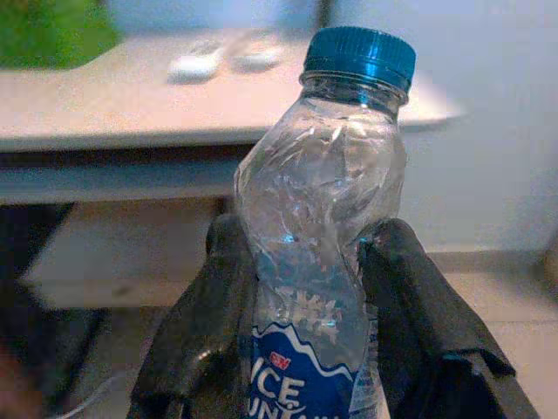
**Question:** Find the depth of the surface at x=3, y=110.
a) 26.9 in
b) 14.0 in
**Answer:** b

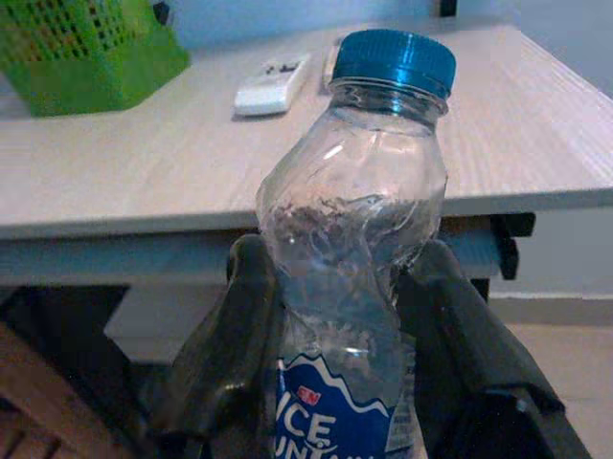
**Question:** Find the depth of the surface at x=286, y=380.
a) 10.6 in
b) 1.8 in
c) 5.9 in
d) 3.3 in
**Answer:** d

